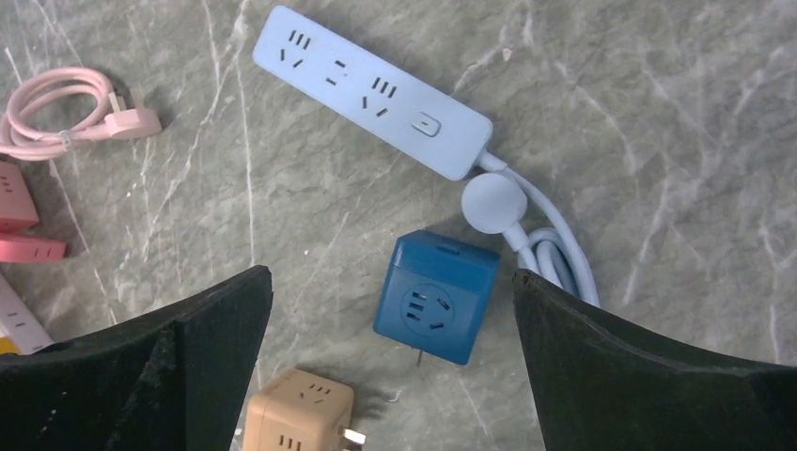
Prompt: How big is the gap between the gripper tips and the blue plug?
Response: Approximately 82 millimetres

